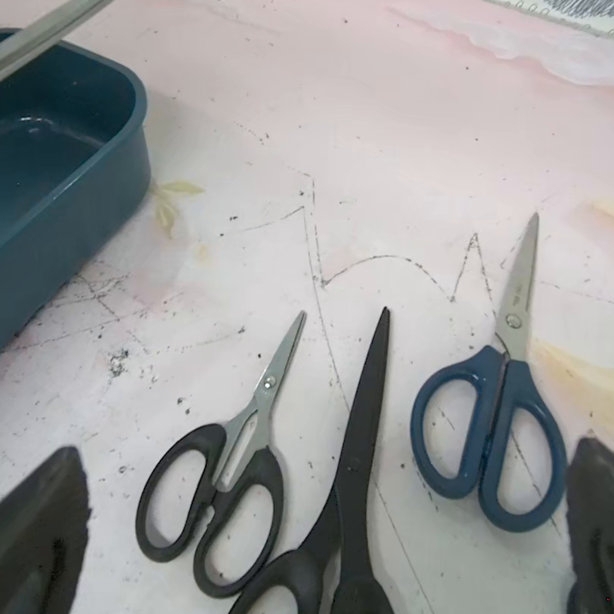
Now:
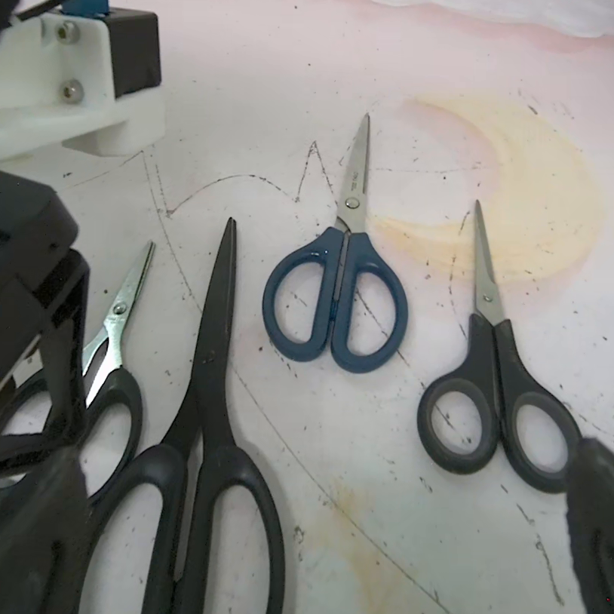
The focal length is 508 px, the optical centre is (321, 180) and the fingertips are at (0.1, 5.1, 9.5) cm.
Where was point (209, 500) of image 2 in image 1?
out of view
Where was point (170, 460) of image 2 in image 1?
[308, 569]
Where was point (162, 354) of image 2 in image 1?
[306, 441]
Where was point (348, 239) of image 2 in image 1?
[506, 366]
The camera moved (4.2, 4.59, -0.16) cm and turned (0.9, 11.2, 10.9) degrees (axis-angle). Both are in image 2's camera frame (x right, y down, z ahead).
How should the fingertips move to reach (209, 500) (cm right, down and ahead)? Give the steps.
Match in image 1: out of view, so can't triangulate
Estimated depth ≈ 18.4 cm
Right of the camera ≈ -4.0 cm
Down from the camera ≈ 10.8 cm
Offset = (right, down, depth) - fingertips = (-4.0, 10.8, 18.4) - (0.1, 5.1, 9.5) = (-4.1, 5.7, 8.9) cm
Between the fingers? no
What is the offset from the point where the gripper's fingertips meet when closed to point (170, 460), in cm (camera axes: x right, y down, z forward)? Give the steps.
Match in image 1: (308, 569)
Lens distortion: small
Without the rotation = (308, 569) rotated by (-0.9, -11.2, -10.9) degrees = (284, 591)
Disparity in y = 591 - 460 = 131 px
Pixels from centre = 591 - 180 = 411 px
Depth = (focal length × move down - pixels from centre × move ahead) / disparity = (508 × 4.59 - 411 × (-0.16)) / 131 = (2331.72 - (-65.76)) / 131 = 2397.48 / 131 = 18.3 cm
Right of the camera ≈ -5.4 cm
Down from the camera ≈ 9.4 cm
Offset = (right, down, depth) - fingertips = (-5.4, 9.4, 18.3) - (0.1, 5.1, 9.5) = (-5.5, 4.3, 8.8) cm
Between the fingers? no
